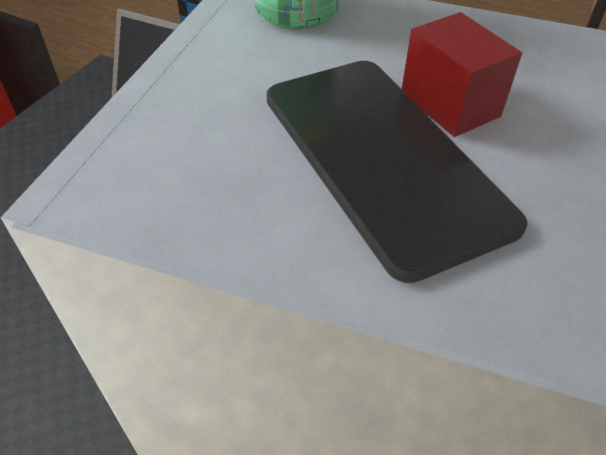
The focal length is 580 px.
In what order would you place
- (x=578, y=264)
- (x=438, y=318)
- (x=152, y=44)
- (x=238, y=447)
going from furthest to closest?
1. (x=152, y=44)
2. (x=238, y=447)
3. (x=578, y=264)
4. (x=438, y=318)

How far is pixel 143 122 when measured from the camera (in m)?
0.342

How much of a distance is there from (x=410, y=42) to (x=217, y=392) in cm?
23.9

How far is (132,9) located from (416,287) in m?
2.623

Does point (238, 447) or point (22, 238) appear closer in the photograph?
point (22, 238)

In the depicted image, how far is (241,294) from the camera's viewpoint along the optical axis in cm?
26.3

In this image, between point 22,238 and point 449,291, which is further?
point 22,238

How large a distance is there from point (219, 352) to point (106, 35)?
94.50 inches

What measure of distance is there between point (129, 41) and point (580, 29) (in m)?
0.717

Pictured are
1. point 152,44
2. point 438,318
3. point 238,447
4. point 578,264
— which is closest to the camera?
point 438,318

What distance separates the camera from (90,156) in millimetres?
322

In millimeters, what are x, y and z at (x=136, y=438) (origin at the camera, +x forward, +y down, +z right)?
(490, 178, -141)

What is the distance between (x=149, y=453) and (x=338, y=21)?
0.395m

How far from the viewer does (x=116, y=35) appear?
0.931 m

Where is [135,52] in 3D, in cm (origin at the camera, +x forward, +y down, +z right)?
(92.8, -28.0, -26.8)

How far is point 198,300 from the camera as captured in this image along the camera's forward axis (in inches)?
10.93

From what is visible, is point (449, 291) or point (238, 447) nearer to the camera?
point (449, 291)

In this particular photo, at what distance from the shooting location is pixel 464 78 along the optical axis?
308mm

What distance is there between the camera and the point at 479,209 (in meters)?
0.287

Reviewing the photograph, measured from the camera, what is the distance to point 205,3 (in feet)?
1.423

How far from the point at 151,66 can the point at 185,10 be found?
1753 millimetres

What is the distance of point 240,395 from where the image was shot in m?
0.346

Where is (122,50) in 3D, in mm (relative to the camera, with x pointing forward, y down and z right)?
(936, -285, -292)
